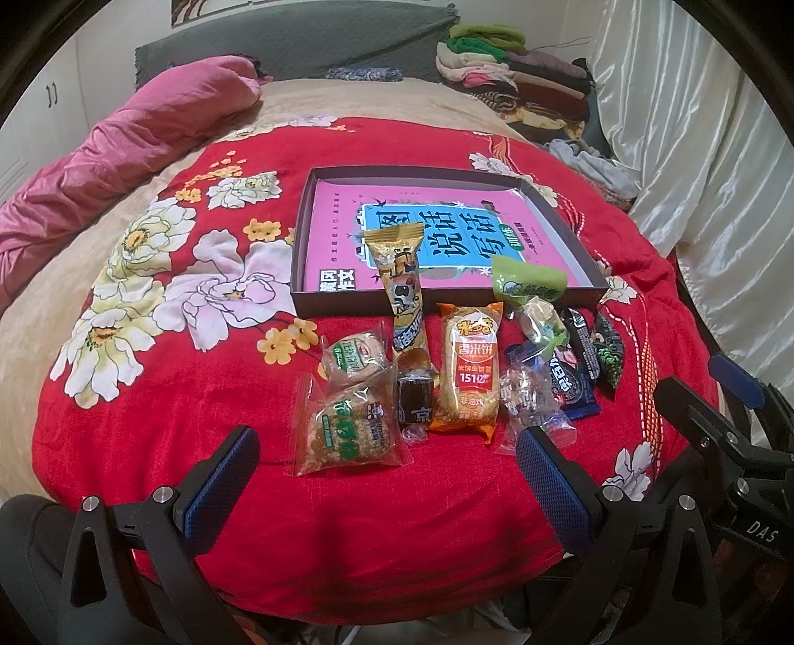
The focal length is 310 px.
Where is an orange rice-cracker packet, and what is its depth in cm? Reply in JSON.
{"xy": [467, 402], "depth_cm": 19.2}
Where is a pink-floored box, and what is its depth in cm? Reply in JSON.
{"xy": [475, 216], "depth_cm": 34.6}
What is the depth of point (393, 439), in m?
0.18
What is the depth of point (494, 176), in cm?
37.4
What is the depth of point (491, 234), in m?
0.33
